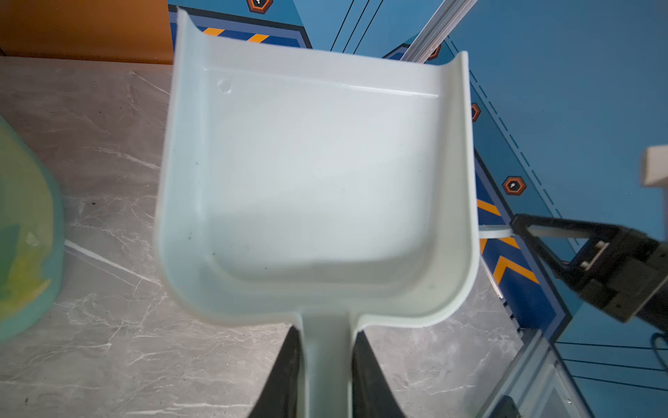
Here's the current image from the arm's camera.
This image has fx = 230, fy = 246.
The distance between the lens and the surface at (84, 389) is 0.234 m.
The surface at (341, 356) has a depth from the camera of 0.079 m.
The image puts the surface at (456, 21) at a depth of 0.570 m.
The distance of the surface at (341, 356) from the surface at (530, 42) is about 0.683 m.
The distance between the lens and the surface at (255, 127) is 0.114 m.
